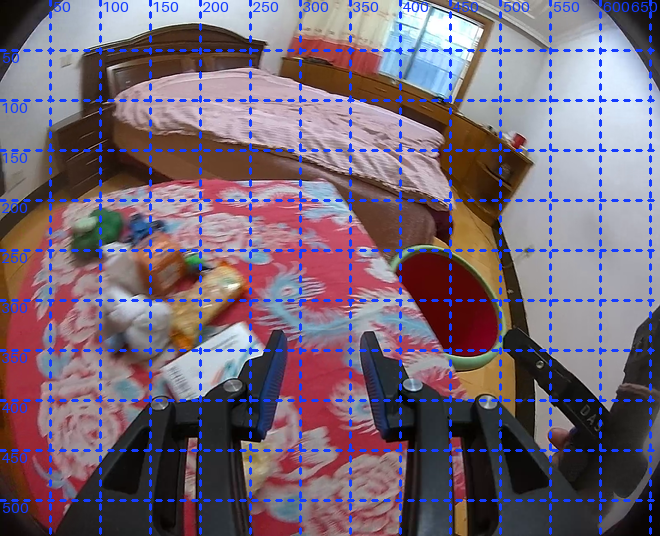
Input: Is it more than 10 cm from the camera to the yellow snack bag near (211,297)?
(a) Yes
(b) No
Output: a
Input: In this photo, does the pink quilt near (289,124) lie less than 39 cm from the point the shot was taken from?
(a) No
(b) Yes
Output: a
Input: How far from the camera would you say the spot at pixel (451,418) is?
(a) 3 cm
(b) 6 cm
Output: b
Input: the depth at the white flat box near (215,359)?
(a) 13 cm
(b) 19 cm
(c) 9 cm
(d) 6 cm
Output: b
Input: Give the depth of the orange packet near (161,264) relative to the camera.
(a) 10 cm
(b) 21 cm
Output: b
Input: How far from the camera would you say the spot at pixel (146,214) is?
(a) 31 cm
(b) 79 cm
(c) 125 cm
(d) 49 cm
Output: a
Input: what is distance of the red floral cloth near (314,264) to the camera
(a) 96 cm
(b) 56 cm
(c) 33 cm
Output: c
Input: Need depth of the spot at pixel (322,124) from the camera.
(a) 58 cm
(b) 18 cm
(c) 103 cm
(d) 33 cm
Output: c
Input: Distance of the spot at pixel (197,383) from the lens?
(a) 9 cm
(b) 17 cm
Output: b
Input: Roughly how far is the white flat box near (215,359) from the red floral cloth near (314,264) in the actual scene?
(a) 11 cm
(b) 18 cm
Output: b
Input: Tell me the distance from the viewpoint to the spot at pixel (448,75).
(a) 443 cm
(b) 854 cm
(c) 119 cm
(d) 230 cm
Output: d
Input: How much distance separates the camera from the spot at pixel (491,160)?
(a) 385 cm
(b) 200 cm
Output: b
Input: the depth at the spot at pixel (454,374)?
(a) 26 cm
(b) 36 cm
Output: a
